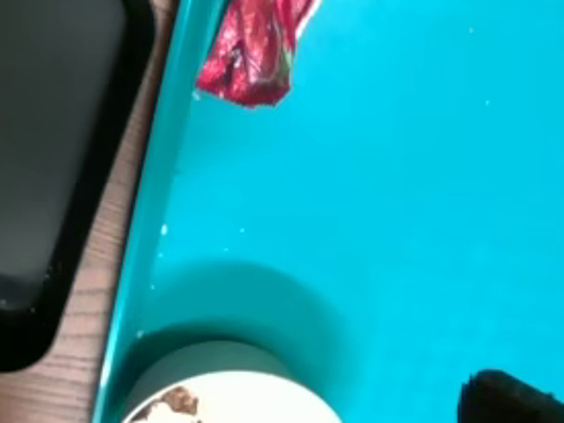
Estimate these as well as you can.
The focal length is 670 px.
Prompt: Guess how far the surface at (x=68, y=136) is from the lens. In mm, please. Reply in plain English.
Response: Looks like 296 mm.

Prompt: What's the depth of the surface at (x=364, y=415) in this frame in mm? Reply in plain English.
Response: I'd say 394 mm.

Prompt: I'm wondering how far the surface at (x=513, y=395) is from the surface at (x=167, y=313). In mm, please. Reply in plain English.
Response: Roughly 265 mm.

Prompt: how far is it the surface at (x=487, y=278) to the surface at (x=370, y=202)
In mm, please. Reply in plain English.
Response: Straight line: 80 mm.

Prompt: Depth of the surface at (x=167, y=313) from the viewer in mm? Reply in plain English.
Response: The depth is 342 mm.

